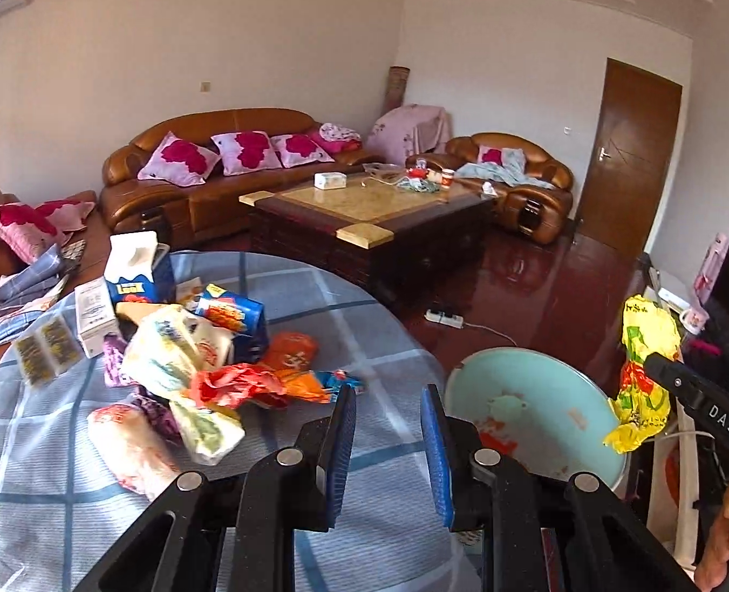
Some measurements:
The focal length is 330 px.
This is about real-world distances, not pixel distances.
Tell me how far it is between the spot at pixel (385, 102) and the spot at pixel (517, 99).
approx. 1729 millimetres

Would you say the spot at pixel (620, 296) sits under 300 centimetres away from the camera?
yep

